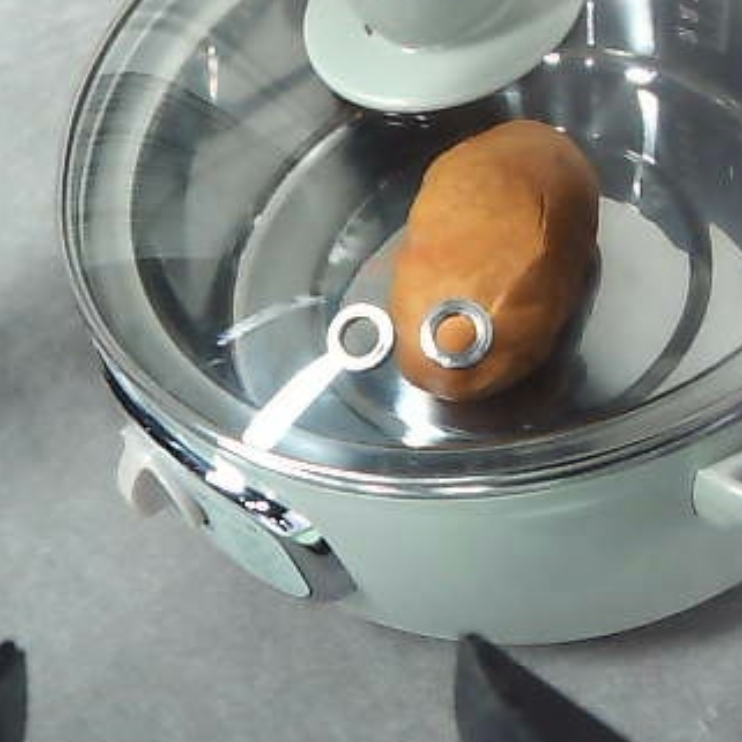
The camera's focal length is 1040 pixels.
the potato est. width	6.0cm
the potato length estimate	9.0cm
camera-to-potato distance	30.0cm
